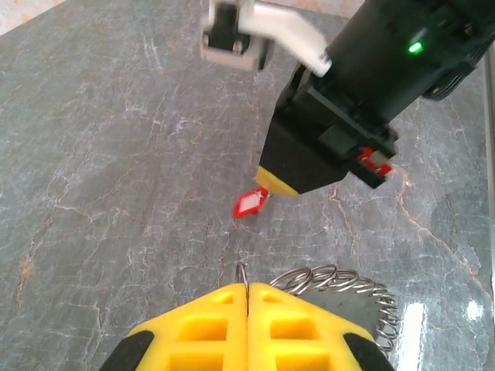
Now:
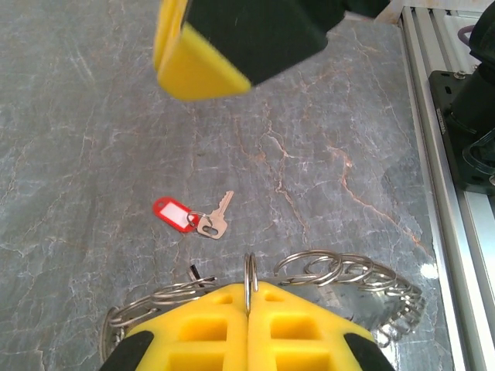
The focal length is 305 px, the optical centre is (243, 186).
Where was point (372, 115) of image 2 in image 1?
[440, 136]
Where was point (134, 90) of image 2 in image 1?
[204, 82]
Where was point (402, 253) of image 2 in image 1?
[455, 284]
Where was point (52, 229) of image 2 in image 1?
[118, 201]
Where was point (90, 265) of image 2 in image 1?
[147, 240]
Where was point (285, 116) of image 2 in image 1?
hidden
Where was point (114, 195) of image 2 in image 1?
[175, 179]
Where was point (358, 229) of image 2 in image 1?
[410, 250]
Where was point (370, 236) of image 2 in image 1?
[422, 260]
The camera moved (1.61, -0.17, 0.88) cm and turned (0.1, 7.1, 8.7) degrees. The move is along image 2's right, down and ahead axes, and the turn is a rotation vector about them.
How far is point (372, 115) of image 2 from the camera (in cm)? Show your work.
Same point in image 1: (440, 136)
Lens distortion: small
Corrected for the turn = (440, 136) rotated by (-0.1, -7.1, -8.7) degrees = (381, 115)
Disparity in x = 381 − 372 = 9 px, too small to triangulate
Estimated depth ≈ 36.5 cm
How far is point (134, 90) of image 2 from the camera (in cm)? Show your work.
Same point in image 1: (204, 82)
Lens distortion: small
Corrected for the turn = (204, 82) rotated by (-0.1, -7.1, -8.7) degrees = (149, 90)
Disparity in x = 149 − 134 = 15 px
Pixels from centre = 149 − 243 = -94 px
Depth = (focal length × move right − pixels from centre × move ahead) / disparity = (305 × 1.61 − (-94) × 0.88) / 15 = (491.05 − (-82.72)) / 15 = 573.77 / 15 = 38.3 cm
